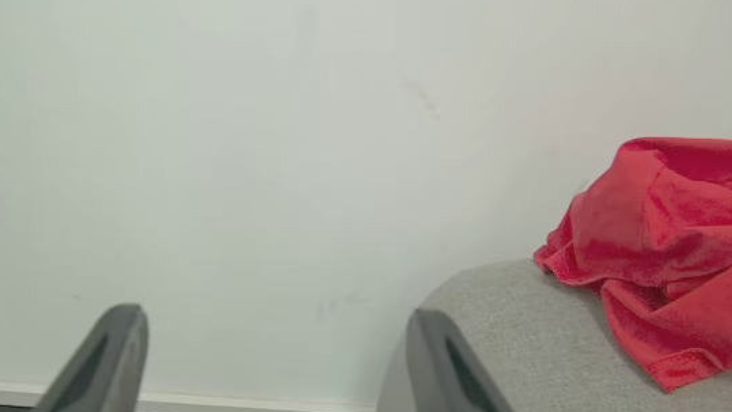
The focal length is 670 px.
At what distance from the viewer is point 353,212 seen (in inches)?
26.12

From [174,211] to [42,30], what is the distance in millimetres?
205

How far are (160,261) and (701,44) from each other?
54.3cm

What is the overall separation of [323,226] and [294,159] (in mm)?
75

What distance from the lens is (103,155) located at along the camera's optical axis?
0.637 meters

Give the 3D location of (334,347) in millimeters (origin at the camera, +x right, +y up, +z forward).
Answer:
(-35, -156, 719)

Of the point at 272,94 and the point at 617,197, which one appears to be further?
the point at 272,94

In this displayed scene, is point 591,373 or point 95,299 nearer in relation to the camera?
point 591,373

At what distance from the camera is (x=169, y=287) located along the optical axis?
0.690 m

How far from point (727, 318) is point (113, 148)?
529 mm

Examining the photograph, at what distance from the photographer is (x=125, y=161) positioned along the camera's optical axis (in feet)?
2.098

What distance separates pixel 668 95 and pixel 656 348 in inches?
12.90

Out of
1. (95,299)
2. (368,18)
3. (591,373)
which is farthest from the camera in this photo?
(95,299)

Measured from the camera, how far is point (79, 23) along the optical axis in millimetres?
593

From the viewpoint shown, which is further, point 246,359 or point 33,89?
point 246,359

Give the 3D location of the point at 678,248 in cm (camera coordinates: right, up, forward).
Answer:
(17.0, -2.4, 38.0)

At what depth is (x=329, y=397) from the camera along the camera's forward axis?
0.744 m

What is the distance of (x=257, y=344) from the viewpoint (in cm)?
71.6

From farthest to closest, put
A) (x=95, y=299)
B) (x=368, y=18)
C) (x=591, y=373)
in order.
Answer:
(x=95, y=299), (x=368, y=18), (x=591, y=373)

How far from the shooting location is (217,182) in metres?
0.650

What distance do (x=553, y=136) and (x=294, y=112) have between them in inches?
9.46

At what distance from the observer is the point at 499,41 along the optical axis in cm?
61.0

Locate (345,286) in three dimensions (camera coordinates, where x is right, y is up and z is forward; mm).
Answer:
(-22, -84, 692)
